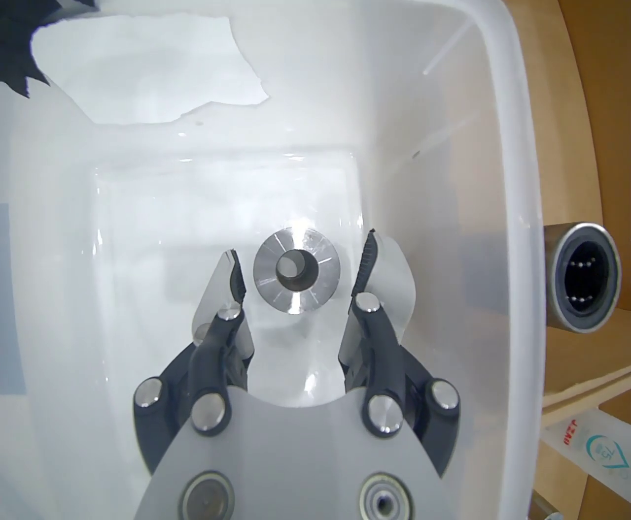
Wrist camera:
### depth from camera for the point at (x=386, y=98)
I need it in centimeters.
10.5cm

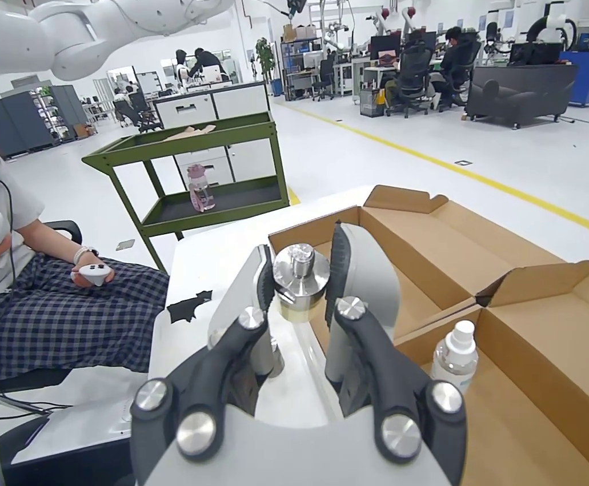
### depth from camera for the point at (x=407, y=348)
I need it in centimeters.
31.6cm

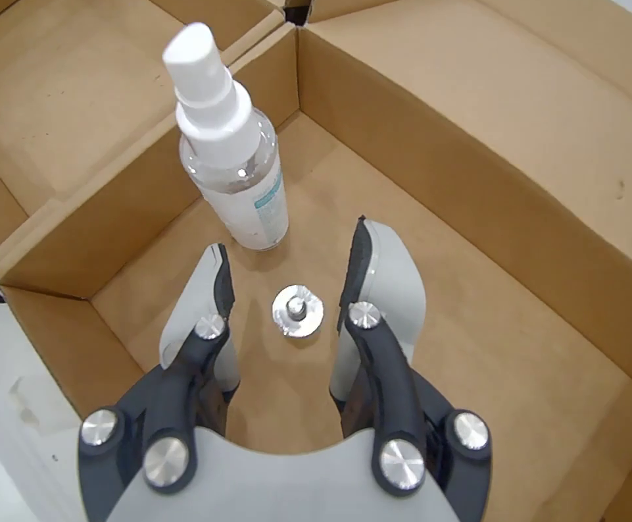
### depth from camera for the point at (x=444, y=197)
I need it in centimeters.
19.7cm

